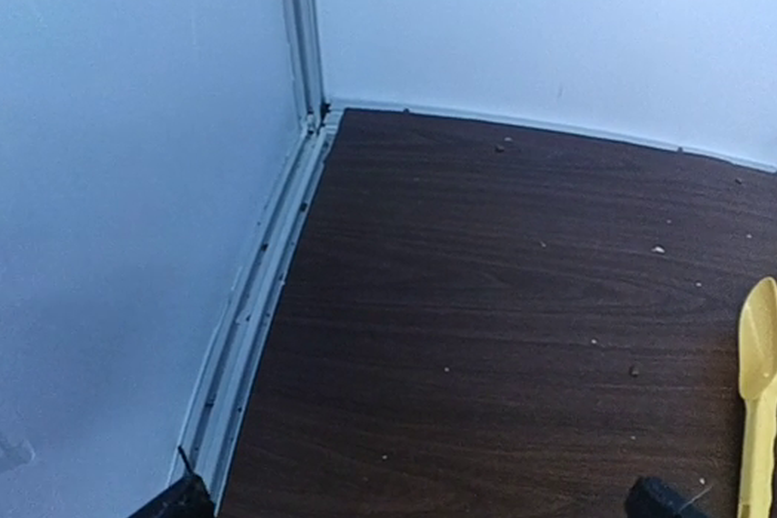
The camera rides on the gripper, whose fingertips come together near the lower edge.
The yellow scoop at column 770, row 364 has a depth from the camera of 339mm.
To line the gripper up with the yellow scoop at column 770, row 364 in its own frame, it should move 294mm to the right and 137mm down.
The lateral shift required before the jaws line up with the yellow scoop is 294mm to the right.
